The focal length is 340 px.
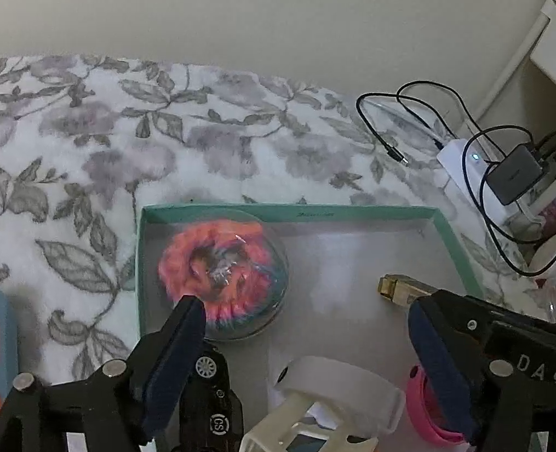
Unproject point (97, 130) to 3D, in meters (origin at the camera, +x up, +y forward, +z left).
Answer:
(0.078, 0.246, 0.153)

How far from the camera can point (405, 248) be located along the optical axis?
0.865 ft

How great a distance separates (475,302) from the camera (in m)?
0.15

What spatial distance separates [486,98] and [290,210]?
0.46 metres

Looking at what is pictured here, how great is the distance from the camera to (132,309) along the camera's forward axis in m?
0.18

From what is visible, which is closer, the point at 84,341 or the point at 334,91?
the point at 84,341

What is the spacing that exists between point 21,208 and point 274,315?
0.19m

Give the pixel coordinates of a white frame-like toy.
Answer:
[322, 434]

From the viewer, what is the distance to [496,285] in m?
0.28

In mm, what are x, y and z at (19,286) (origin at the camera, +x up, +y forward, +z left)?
(-38, 159, 158)

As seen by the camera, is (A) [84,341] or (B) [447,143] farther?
(B) [447,143]

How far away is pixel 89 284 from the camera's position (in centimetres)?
17.7

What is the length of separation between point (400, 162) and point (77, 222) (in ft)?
1.02

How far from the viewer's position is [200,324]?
0.10 metres

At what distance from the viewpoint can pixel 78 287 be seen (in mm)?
173

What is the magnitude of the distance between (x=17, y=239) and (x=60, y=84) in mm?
182

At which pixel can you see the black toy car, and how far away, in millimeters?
(211,423), 127 millimeters

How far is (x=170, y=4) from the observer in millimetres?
305
